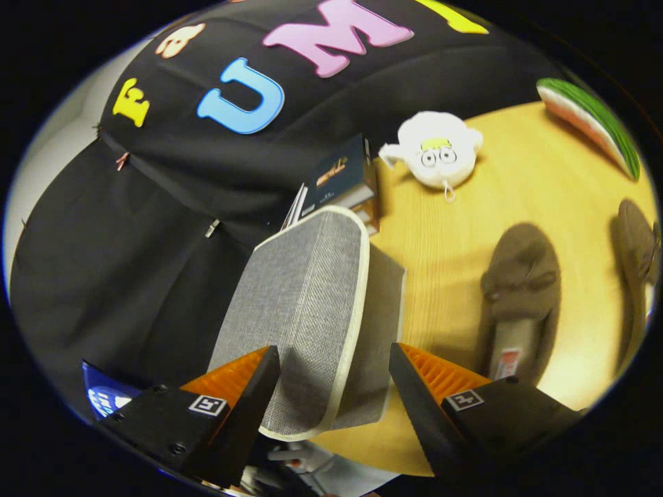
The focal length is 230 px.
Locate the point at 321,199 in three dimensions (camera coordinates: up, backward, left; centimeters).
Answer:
(10.7, -42.4, 1.9)

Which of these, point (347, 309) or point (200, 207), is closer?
point (347, 309)

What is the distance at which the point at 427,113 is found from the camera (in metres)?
0.339

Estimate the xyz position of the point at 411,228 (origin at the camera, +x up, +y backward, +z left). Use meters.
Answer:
(0.041, -0.385, -0.143)

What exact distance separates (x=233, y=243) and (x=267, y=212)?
28.2 centimetres

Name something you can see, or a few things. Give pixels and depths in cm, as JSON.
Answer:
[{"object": "wooden tabletop", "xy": [467, 248], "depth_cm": 28.2}]

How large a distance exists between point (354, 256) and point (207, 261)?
1.032 meters

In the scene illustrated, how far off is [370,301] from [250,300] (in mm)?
146

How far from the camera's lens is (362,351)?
20.9 centimetres

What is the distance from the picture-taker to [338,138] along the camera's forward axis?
0.675 metres

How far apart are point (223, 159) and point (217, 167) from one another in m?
0.061

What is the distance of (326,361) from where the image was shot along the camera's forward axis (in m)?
0.149

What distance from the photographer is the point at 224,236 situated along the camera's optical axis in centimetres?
111.6

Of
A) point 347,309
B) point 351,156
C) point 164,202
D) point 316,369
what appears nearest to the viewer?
point 316,369

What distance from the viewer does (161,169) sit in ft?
2.869

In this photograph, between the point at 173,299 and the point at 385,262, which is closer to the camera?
the point at 385,262

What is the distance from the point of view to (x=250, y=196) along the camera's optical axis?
98.0 centimetres

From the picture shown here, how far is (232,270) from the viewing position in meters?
1.083
